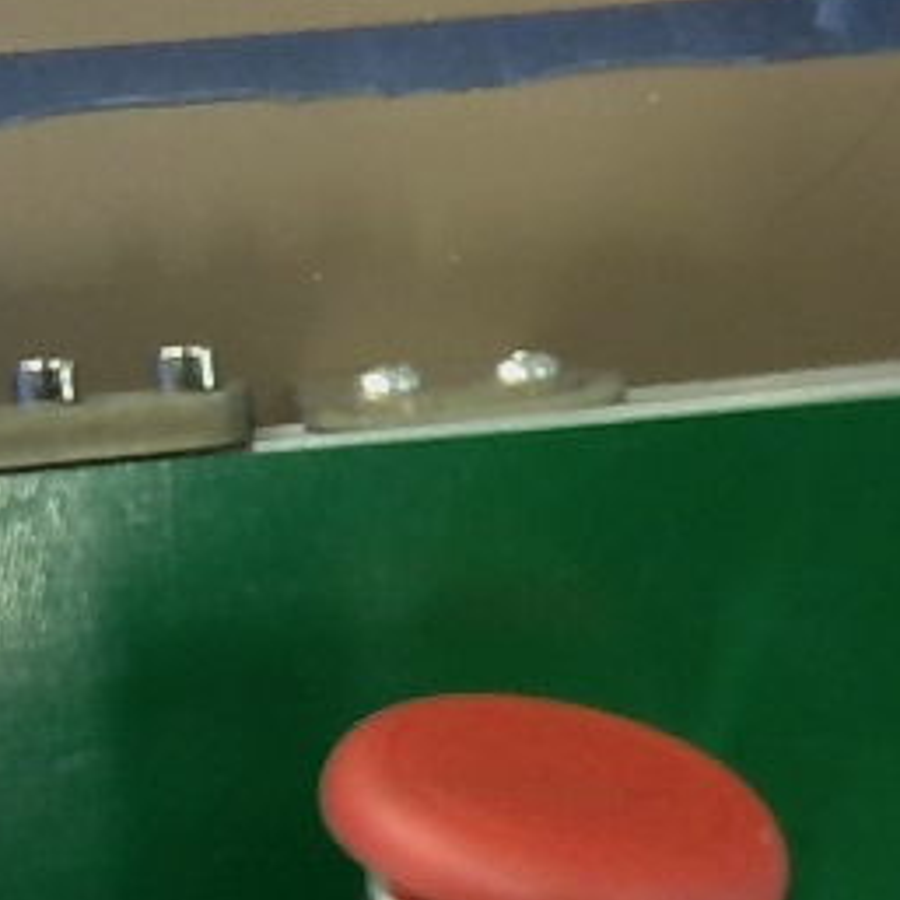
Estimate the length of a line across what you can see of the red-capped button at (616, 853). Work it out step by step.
Physical size ≈ 4.2 cm
Edges: (322, 773), (782, 898)
Size in the image = √((782 - 322)² + (898 - 773)²) = 477 px
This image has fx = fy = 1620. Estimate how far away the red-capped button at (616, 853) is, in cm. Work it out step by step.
Distance = focal length · physical size / size in the image = 1620 · 4.2 / 477 = 14.3 cm
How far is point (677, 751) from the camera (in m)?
0.156
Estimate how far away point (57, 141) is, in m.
0.238
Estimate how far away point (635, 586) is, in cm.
17.5
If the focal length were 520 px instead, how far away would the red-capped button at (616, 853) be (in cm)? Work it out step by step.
Distance = focal length · physical size / size in the image = 520 · 4.2 / 477 = 4.6 cm
